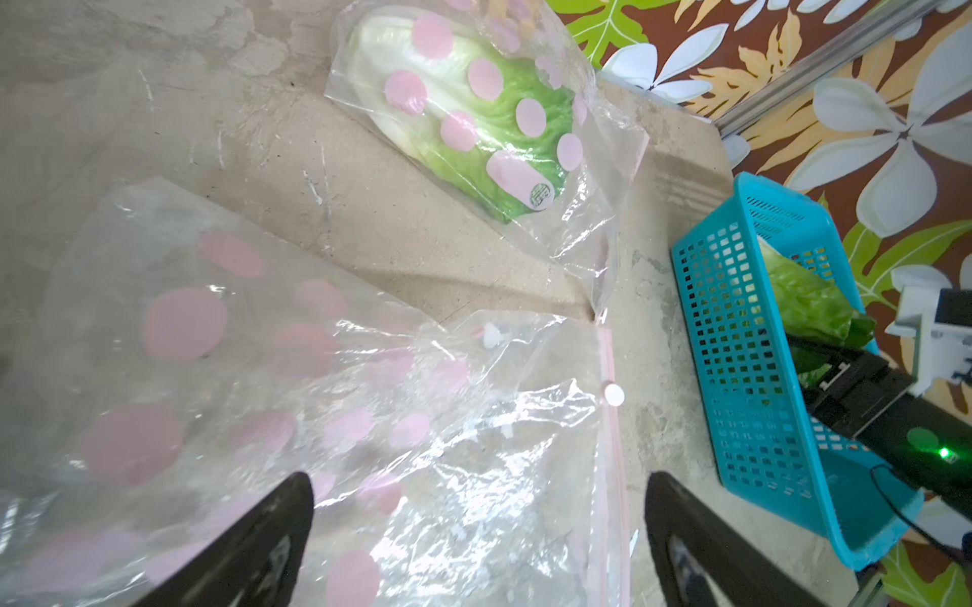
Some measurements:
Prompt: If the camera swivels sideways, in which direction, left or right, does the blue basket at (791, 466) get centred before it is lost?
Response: Right.

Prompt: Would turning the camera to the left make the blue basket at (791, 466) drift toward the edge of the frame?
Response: Yes.

